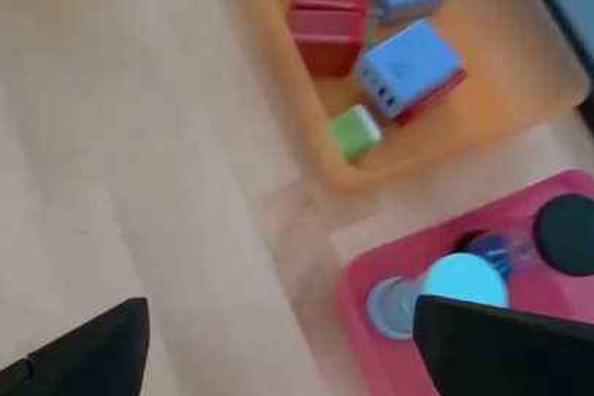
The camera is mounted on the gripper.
If the camera pans steadily, which direction, right or left, makes the orange tray at pixel (526, 85) drop out of view soonest?
=> left
Mirror this picture across its horizontal midline: is the orange tray at pixel (526, 85) now left or right of centre?
=> right
With the camera's rightward direction counted as positive, is the sideways correction the gripper needs to line up with the red block at pixel (327, 32) positive or negative?
=> positive
